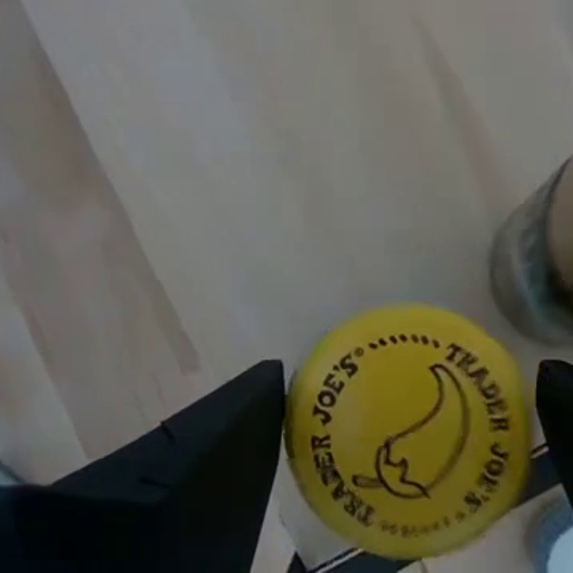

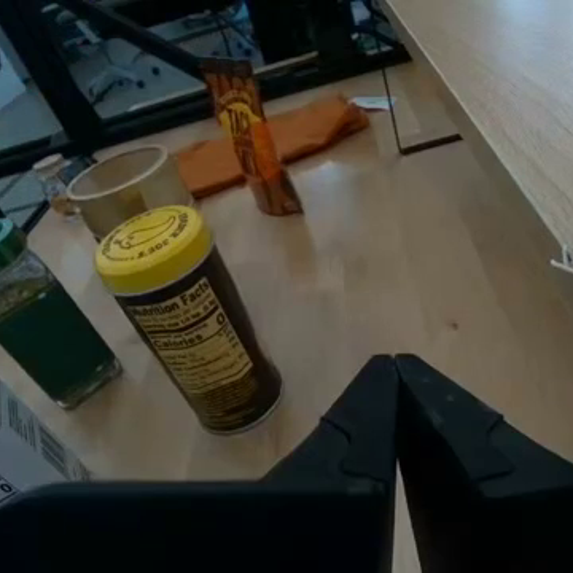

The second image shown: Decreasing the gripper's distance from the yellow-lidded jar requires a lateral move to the left.
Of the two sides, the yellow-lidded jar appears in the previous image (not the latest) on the right.
